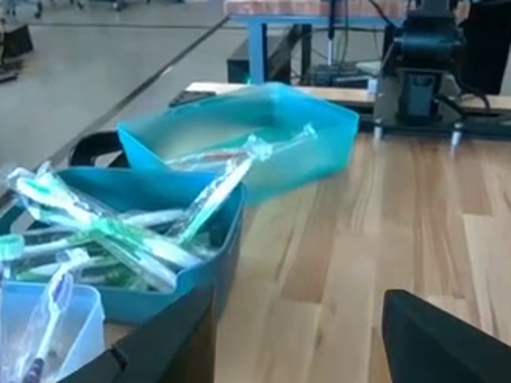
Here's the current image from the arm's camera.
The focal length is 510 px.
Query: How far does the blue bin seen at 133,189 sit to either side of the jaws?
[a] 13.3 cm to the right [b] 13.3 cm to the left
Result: b
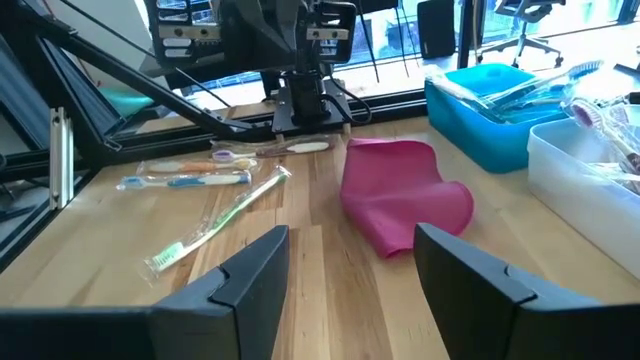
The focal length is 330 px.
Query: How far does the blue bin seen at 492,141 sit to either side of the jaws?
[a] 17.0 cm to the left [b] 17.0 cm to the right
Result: b
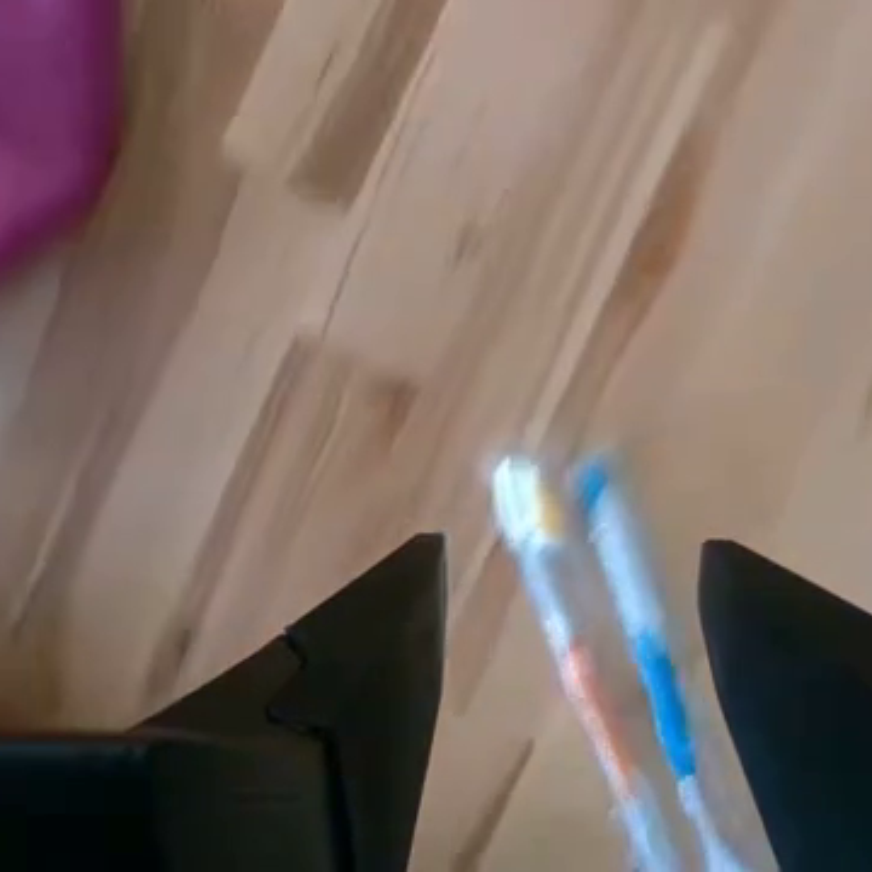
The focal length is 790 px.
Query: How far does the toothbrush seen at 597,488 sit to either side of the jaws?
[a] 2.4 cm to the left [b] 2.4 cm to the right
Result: b
